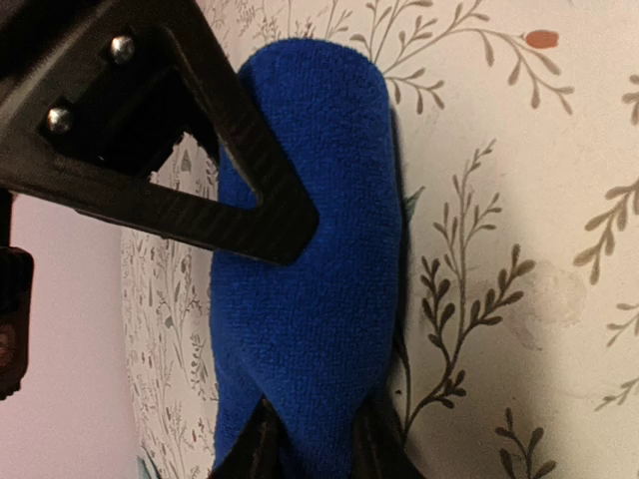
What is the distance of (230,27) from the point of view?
0.802 feet

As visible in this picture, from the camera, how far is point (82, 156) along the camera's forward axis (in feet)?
0.224

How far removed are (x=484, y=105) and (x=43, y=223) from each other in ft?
2.124

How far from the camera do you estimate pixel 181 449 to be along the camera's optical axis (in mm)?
265

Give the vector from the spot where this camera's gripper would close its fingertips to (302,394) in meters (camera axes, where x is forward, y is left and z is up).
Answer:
(-0.015, 0.004, 0.012)

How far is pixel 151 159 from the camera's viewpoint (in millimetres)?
111

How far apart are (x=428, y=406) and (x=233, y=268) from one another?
0.239 feet

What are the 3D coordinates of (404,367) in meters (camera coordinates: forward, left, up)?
(0.102, -0.029, -0.043)

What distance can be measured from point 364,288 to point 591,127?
2.90 inches

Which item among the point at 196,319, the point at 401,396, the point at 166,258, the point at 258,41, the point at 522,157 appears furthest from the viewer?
the point at 166,258

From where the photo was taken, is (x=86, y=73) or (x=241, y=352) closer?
(x=86, y=73)

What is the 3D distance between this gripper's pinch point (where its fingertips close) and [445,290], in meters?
0.052

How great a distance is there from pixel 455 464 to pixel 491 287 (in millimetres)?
57

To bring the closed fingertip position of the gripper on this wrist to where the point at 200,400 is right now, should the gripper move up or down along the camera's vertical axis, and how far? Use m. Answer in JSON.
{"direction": "down", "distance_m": 0.074}

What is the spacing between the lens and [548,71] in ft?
0.236

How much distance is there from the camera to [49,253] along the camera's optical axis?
458 mm

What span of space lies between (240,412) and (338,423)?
0.030m

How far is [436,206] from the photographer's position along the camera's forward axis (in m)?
0.099

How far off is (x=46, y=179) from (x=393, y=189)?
0.091 m

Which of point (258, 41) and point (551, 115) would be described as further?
point (258, 41)

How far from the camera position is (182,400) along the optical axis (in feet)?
0.848

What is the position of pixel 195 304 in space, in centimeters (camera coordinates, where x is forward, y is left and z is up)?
(23.6, 8.9, -5.2)

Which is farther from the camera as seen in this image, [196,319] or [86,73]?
[196,319]

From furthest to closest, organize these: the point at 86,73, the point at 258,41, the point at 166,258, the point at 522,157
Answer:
the point at 166,258 → the point at 258,41 → the point at 522,157 → the point at 86,73

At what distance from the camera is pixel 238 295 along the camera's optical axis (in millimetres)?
84

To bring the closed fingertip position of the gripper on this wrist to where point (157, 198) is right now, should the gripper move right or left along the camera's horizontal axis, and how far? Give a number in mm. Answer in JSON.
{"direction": "left", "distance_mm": 36}

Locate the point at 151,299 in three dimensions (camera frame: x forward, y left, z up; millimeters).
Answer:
(339, 181, -72)
